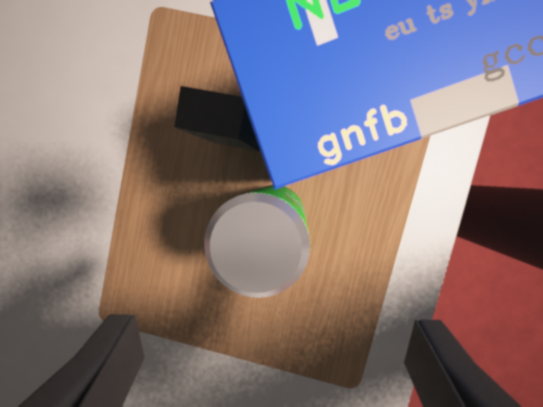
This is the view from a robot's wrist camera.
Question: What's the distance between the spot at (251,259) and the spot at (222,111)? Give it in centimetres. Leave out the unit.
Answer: 9

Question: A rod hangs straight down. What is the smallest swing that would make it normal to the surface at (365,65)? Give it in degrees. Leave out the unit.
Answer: 0

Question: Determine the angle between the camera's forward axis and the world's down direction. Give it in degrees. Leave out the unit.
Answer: 7

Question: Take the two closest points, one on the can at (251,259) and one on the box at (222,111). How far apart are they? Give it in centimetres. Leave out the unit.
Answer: 3

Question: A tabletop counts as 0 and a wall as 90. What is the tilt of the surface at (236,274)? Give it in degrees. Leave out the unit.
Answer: 0

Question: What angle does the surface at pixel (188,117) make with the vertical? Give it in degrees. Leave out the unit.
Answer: 90

